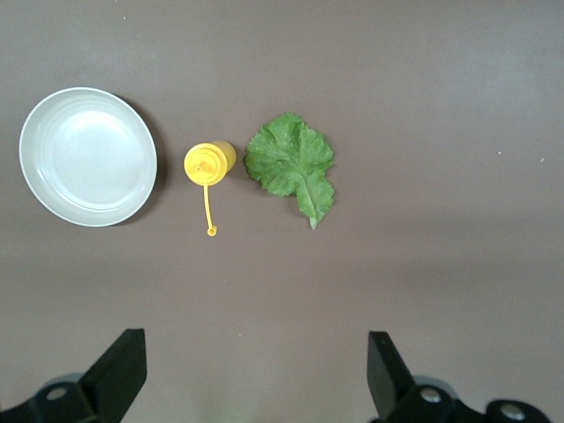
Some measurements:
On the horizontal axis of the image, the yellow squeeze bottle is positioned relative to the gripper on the left.
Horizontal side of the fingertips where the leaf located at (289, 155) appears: right
